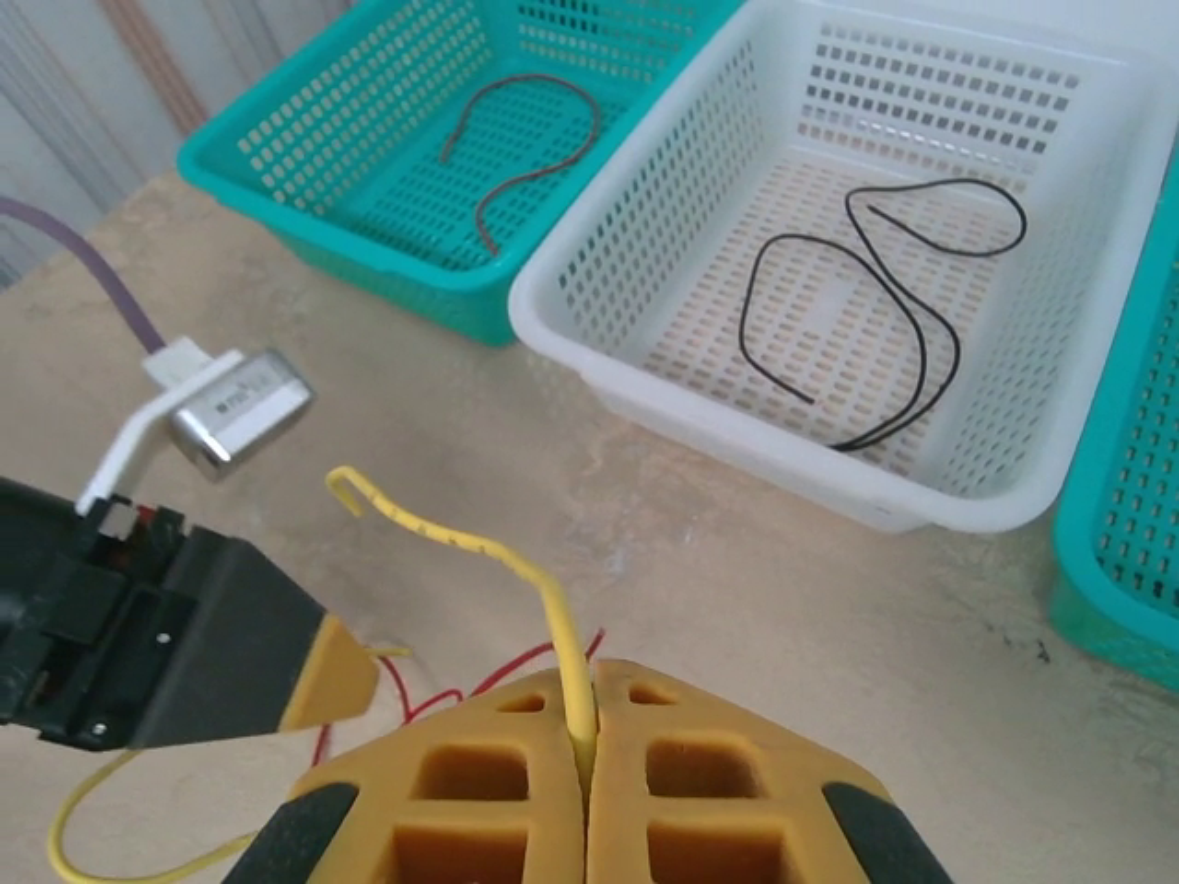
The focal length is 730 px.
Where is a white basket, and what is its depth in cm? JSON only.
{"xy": [807, 102], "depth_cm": 53.3}
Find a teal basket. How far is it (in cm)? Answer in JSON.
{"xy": [325, 151], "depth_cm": 54.3}
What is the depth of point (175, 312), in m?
0.539
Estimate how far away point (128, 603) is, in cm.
19.4
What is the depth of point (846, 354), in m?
0.450
